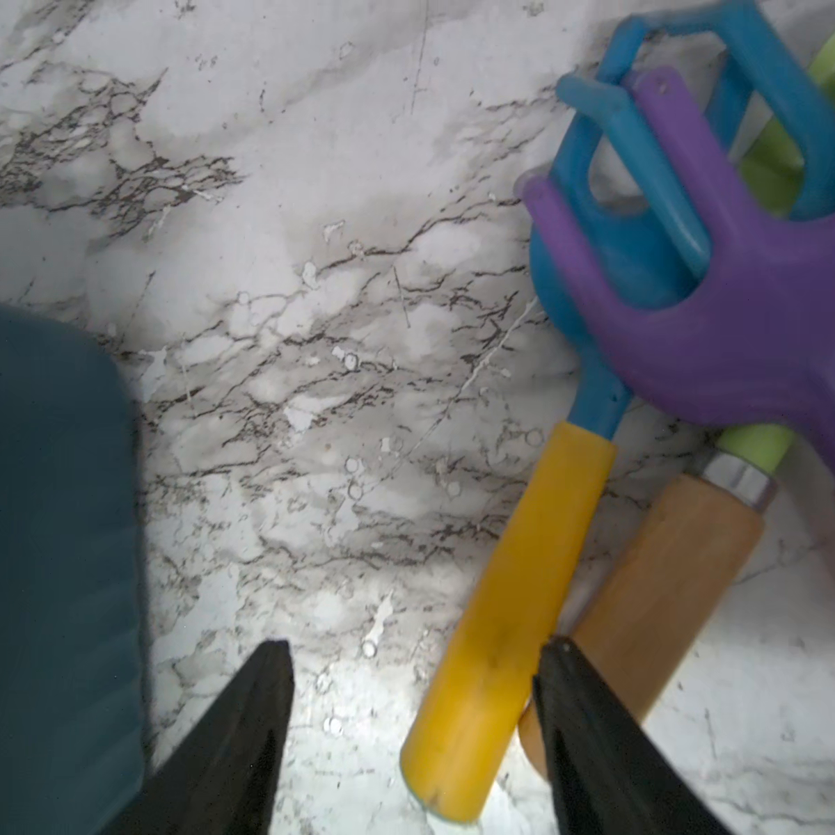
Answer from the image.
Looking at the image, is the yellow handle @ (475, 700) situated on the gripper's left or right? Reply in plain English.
Relative to the end effector, the yellow handle @ (475, 700) falls on the right.
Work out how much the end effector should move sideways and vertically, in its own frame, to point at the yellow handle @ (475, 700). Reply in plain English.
To line the gripper up with the yellow handle @ (475, 700) in its own frame, it should move 0.016 m to the right and 0.035 m down.
